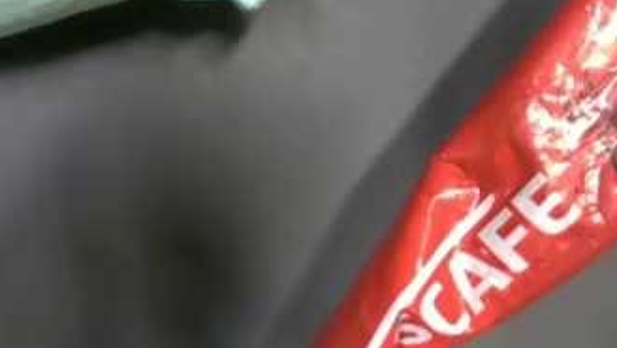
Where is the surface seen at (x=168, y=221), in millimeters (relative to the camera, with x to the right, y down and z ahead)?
(-24, 8, 108)

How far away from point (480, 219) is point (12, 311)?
8.0 centimetres

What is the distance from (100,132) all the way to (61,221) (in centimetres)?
1.7

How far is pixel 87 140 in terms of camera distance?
10.3cm

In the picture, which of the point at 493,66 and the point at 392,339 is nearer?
the point at 392,339

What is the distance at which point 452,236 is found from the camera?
81 mm

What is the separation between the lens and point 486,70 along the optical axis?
113 millimetres

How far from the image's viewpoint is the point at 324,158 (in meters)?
0.11

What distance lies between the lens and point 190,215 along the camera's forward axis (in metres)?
0.11

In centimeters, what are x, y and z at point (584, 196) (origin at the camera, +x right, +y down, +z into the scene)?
(3.6, 0.3, 7.9)

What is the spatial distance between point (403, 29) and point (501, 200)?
0.04 metres

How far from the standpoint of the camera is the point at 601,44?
77mm

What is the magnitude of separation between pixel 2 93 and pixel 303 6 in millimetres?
51

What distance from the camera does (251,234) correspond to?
111mm

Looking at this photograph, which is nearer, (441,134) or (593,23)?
(593,23)

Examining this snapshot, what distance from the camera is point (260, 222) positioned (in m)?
0.11

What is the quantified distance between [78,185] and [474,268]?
2.61 inches

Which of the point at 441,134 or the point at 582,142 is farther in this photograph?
the point at 441,134

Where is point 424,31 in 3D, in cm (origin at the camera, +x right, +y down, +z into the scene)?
(2.1, -2.5, 11.0)

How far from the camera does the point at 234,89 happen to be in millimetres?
106
